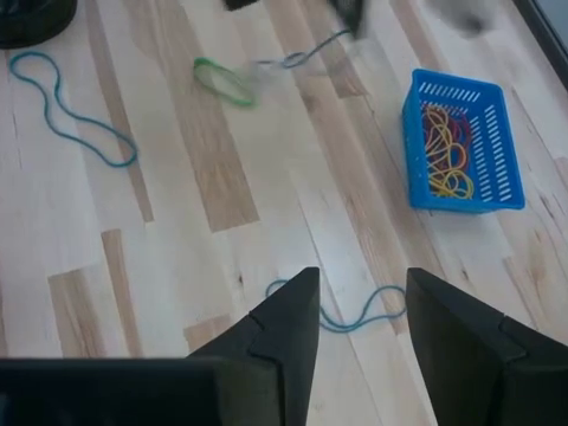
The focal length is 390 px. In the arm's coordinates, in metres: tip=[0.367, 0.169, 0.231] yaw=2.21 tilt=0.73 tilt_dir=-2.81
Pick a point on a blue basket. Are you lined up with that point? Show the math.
Blue basket: at (472, 96)
Going straight down, the gripper lands at: (265, 326)
Offset right in the image ≈ 0.222 m
Offset up in the image ≈ 0.259 m
Image right, in the arm's axes = (cos(yaw), sin(yaw)) = (cos(2.21), sin(2.21)) = (-0.597, 0.803)
Image up, in the arm's axes = (-sin(yaw), cos(yaw)) = (-0.803, -0.597)
Move = offset right * image right + offset up * image up = 0.222 * (-0.597, 0.803) + 0.259 * (-0.803, -0.597) = (-0.341, 0.024) m
New position = tip + move = (0.367, 0.169) + (-0.341, 0.024) = (0.026, 0.193) m
Distance to move = sqrt((-0.341)^2 + 0.024^2) = 0.342 m
Lined up (within 0.02 m)? 0.342 >= 0.02, so no
